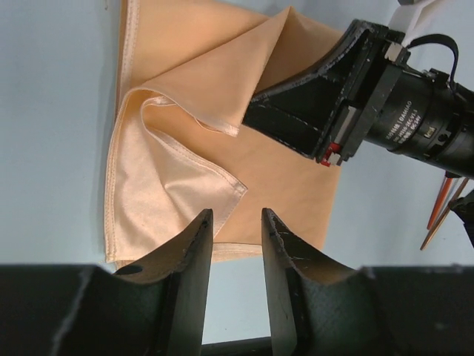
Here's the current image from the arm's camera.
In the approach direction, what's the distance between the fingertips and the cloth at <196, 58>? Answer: 5.9 in
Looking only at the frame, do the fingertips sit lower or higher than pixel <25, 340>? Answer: higher
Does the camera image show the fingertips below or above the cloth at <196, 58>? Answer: below
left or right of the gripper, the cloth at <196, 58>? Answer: left
